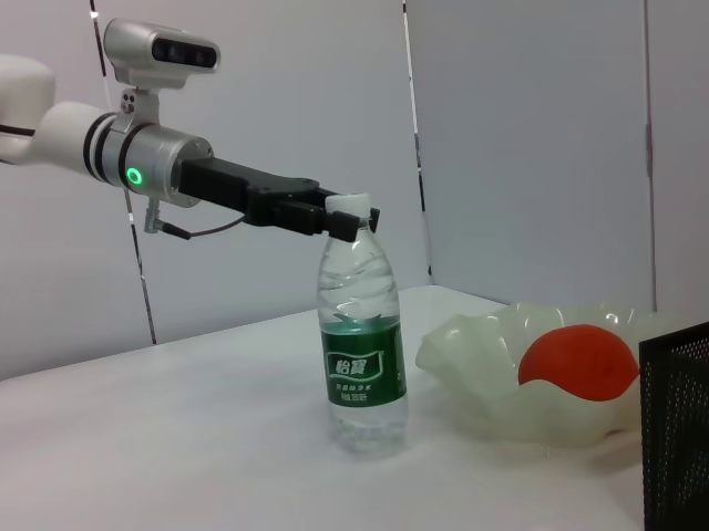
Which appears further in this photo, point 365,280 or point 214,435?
point 214,435

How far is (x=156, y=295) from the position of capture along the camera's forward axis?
0.885 m

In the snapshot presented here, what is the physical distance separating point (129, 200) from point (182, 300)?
0.146 m

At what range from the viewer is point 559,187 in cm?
72.4

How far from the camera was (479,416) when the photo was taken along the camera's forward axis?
46.8cm

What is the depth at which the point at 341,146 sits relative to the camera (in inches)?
36.75

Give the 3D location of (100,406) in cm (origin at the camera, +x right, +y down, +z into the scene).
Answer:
(-25.7, 13.7, 66.5)

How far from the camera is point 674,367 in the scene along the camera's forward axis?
327mm

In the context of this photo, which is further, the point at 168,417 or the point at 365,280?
the point at 168,417

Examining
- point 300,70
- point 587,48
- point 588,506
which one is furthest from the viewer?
point 300,70

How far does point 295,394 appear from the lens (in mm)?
636

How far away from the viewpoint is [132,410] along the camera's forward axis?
64.1 centimetres

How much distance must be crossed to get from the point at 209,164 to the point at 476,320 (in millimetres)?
277

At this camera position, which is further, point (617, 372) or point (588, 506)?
point (617, 372)

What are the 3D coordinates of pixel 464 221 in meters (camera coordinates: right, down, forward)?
(0.138, -0.061, 0.901)

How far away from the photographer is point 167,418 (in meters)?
0.612

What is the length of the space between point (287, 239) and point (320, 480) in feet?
1.658

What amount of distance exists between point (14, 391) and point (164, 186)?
14.99 inches

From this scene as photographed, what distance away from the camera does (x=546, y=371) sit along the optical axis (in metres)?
0.483

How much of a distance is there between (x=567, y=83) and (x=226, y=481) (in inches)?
19.72

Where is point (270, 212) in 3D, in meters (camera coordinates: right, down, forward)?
(-0.066, -0.039, 0.486)

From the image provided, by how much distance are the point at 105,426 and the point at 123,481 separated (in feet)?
0.412

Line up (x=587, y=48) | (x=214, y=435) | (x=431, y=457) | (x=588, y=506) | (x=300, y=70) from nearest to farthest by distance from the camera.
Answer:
(x=588, y=506) < (x=431, y=457) < (x=214, y=435) < (x=587, y=48) < (x=300, y=70)
